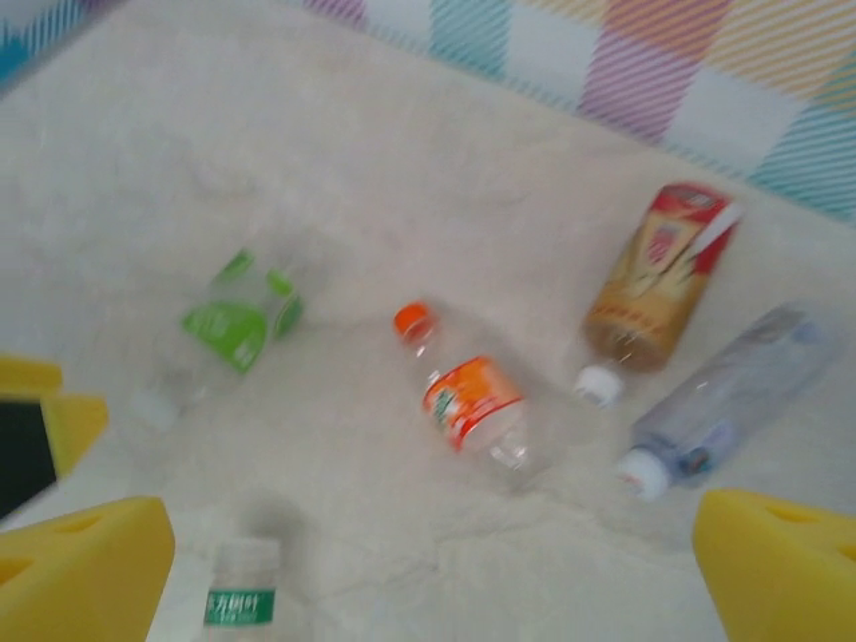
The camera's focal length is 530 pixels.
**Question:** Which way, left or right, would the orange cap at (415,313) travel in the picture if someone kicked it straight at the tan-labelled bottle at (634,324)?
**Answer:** right

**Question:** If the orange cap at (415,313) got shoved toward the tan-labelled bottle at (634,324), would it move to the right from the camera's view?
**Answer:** yes

